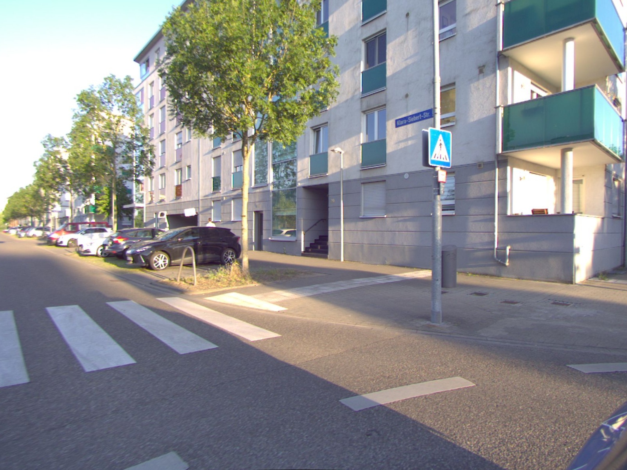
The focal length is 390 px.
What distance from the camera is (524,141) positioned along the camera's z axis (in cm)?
1068

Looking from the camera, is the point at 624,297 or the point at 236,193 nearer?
the point at 624,297

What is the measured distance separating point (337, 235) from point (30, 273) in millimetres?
11208

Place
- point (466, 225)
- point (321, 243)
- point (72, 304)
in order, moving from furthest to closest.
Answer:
point (321, 243)
point (466, 225)
point (72, 304)

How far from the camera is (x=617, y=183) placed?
14559 millimetres

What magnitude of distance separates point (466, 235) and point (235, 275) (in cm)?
732

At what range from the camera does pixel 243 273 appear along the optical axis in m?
11.1

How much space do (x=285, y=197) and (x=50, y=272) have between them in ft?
38.6

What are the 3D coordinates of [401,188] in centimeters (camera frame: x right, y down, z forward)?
(324, -162, 1435)

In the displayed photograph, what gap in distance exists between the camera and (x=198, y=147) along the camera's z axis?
27.6 metres

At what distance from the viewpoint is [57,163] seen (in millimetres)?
32443

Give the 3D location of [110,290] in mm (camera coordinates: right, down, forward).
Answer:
(-4788, 1264, 9029)

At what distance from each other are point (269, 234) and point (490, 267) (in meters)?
11.9

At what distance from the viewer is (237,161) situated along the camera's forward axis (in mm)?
23604

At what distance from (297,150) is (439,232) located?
8538 millimetres

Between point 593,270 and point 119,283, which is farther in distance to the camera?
point 593,270

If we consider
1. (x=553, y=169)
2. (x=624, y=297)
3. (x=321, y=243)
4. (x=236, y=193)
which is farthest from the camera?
(x=236, y=193)

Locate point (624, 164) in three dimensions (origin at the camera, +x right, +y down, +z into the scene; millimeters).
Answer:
(11602, -2534, 14881)

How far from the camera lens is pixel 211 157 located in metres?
26.0

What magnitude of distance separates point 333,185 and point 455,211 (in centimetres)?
588

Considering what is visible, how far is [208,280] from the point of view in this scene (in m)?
10.5

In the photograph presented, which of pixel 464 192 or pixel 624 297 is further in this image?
pixel 464 192

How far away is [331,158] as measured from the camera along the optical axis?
56.1 feet
